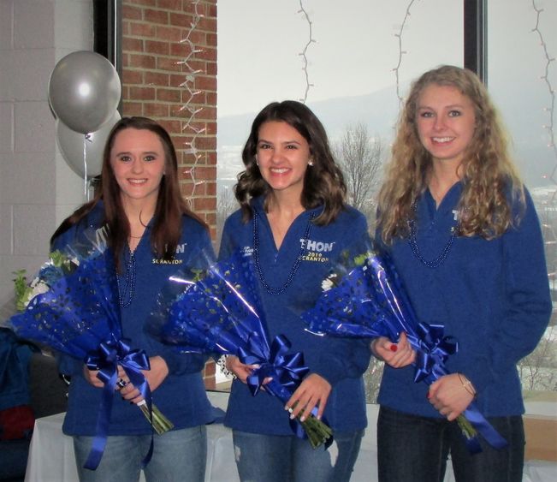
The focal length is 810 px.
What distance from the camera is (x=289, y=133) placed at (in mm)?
2047

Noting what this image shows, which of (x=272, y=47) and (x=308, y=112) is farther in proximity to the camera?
(x=272, y=47)

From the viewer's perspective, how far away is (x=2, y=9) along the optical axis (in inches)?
162

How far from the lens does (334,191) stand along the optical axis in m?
2.08

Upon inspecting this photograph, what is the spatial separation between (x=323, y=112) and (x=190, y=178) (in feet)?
2.65

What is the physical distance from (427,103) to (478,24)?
4.90ft

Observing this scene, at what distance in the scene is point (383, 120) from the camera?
3.52 metres

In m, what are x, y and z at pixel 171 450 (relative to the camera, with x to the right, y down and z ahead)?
(-0.27, 0.53, 2.05)

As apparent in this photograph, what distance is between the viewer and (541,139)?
130 inches

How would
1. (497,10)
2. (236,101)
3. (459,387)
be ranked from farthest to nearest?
(236,101), (497,10), (459,387)

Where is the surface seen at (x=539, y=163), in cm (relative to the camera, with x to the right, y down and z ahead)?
(106, -32, 329)

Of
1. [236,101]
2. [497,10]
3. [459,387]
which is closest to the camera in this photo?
[459,387]

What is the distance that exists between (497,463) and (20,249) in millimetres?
3038

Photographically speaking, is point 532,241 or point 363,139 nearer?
point 532,241

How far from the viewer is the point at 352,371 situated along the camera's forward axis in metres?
1.96

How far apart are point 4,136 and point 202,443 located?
2623 mm

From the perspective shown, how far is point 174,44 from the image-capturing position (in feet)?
13.4

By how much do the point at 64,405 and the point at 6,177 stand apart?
1.36m

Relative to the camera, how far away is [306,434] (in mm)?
1904

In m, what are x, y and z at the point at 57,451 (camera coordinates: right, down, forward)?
(-0.77, 0.74, 2.83)

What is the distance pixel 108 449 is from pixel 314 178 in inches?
34.0

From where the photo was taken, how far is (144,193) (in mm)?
2133

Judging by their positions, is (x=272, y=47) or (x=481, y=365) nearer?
(x=481, y=365)
